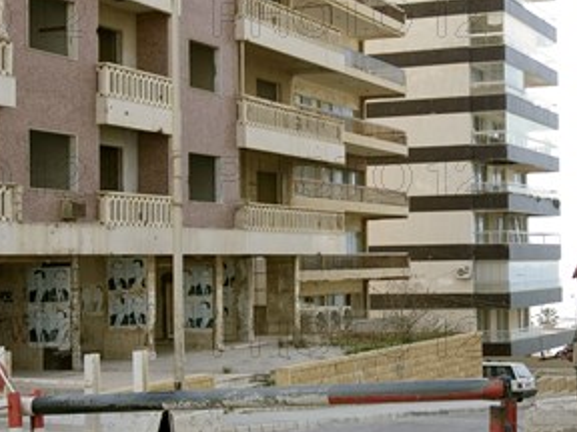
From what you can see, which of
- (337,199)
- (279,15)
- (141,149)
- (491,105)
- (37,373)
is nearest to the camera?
(37,373)

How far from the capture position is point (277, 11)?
118ft

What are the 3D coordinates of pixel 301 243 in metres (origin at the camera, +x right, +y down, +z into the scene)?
(0.43, 0.87, 36.40)

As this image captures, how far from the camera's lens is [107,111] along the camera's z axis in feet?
88.8

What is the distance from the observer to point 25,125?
24.7 m

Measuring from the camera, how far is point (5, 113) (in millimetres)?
24143

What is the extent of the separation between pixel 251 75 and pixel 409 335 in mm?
10137

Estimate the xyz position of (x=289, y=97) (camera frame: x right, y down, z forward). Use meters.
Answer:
(0.05, -4.20, 40.03)

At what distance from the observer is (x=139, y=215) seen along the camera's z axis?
2790 cm

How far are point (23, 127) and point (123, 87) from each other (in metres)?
3.72

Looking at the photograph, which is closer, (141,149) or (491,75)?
(141,149)

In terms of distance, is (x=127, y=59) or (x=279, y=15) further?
(x=279, y=15)

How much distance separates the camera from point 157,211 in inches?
1124

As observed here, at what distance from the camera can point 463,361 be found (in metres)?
35.8

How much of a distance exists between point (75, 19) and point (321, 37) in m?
14.0

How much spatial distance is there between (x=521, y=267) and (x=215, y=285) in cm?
3488

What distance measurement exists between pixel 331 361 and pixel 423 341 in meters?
7.94

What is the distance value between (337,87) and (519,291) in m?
24.0

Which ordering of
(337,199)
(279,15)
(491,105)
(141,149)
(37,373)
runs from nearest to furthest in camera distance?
(37,373), (141,149), (279,15), (337,199), (491,105)

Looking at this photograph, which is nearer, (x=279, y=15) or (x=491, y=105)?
(x=279, y=15)

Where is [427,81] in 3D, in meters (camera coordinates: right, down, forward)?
(7.87, -7.67, 63.59)

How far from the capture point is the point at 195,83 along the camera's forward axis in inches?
1299

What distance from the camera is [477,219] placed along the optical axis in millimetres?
63070
